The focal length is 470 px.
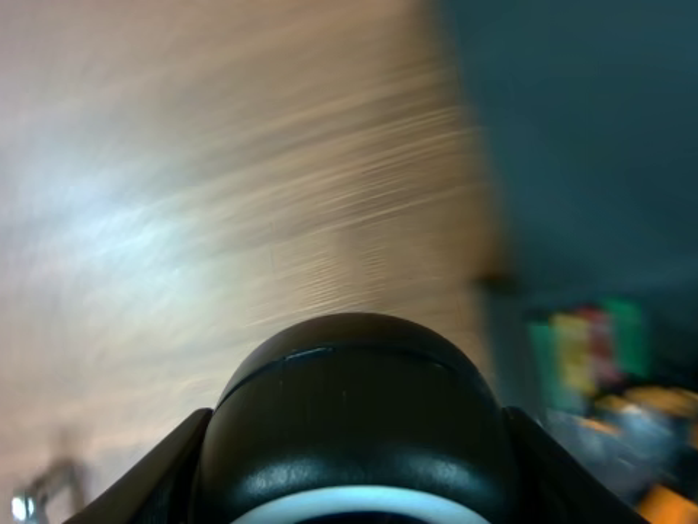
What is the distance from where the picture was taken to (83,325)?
0.262 m

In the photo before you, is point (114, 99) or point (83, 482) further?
point (83, 482)

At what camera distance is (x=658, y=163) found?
245 mm

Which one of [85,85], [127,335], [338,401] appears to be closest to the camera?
[338,401]

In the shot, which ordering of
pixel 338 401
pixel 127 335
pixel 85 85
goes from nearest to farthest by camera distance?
pixel 338 401, pixel 85 85, pixel 127 335

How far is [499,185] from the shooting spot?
0.812 feet

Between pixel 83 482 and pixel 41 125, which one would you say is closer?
pixel 41 125

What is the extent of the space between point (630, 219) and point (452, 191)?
0.098 metres

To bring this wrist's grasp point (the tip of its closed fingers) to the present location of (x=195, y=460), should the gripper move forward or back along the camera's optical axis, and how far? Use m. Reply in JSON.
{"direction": "back", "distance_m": 0.020}

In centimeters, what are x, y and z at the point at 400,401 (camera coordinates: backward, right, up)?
(-6.6, 0.7, -1.9)

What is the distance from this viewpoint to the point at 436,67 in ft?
0.783

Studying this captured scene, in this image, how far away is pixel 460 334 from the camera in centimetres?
26.0

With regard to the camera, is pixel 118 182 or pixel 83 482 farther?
pixel 83 482

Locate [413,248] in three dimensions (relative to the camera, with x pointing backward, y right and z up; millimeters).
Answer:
(-253, 35, 7)

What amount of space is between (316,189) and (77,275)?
0.137 m

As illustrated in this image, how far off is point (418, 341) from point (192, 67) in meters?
0.217

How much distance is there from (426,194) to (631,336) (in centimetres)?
14.2

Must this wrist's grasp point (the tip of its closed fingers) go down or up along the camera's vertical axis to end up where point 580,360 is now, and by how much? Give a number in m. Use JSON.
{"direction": "down", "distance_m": 0.021}

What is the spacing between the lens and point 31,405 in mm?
269

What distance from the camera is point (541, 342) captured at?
0.855 feet

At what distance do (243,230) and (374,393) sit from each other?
0.199 m

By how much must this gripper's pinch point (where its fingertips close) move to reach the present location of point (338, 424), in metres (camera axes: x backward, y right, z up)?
(0.033, -0.003, 0.013)

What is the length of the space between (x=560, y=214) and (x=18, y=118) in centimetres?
28.7

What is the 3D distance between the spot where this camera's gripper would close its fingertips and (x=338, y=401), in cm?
3.4

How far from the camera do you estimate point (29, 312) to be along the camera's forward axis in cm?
26.1

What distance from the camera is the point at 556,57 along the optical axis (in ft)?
0.774

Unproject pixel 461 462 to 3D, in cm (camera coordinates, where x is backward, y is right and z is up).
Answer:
(-6.3, 1.5, -2.7)
